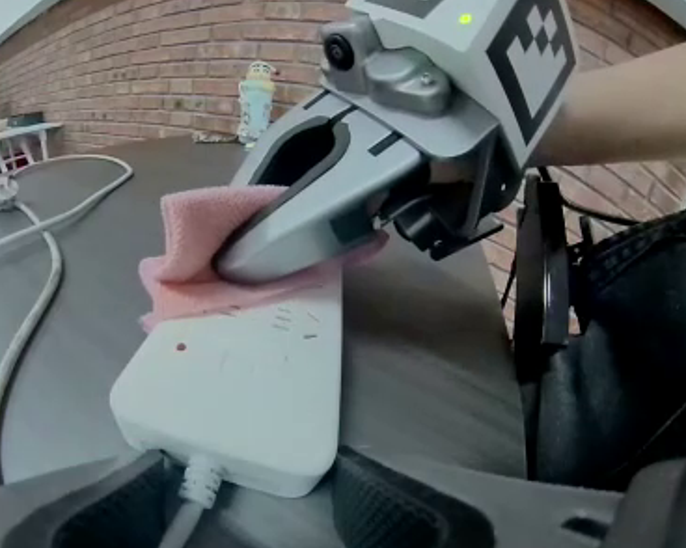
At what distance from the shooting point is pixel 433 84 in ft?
0.345

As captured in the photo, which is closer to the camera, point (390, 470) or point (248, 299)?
point (390, 470)

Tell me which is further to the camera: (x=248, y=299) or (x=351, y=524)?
(x=248, y=299)

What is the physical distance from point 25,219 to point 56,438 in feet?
0.944

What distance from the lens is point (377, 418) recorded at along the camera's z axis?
136 mm

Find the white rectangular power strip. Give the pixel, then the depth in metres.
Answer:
(248,375), 0.097 metres

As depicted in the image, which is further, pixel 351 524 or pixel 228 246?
pixel 228 246

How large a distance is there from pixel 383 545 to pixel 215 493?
0.057 metres

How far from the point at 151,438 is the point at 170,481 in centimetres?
3.0

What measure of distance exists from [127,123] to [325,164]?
1379mm

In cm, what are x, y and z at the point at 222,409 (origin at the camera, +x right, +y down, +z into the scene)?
(-3.9, 4.6, 8.2)

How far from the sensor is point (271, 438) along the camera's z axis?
0.080 meters

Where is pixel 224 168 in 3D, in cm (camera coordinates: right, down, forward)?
(-20.0, -19.6, 46.5)

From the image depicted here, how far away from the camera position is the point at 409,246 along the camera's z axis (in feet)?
1.144

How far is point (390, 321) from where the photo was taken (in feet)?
0.691

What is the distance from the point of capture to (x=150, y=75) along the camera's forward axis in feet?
2.749

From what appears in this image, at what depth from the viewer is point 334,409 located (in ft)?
0.330

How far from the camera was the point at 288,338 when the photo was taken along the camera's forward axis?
0.399 ft
